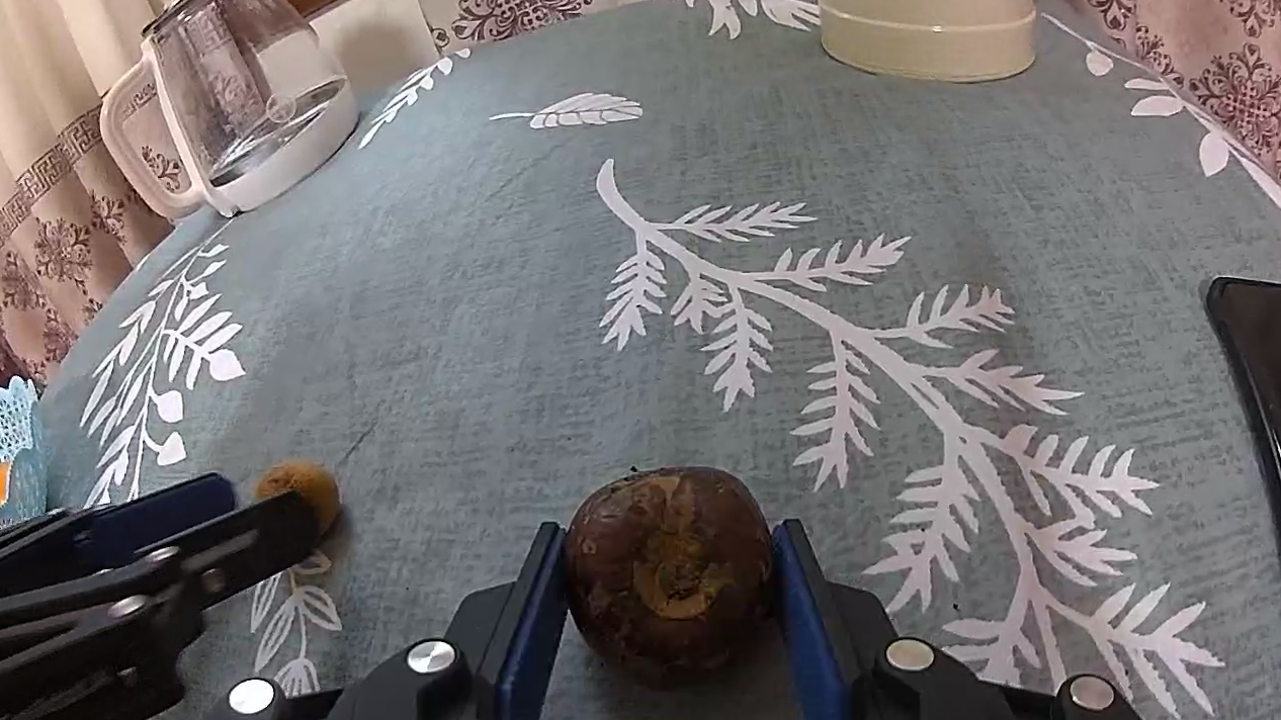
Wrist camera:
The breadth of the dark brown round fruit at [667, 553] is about 36 millimetres.
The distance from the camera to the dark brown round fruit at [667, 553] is 105 millimetres.
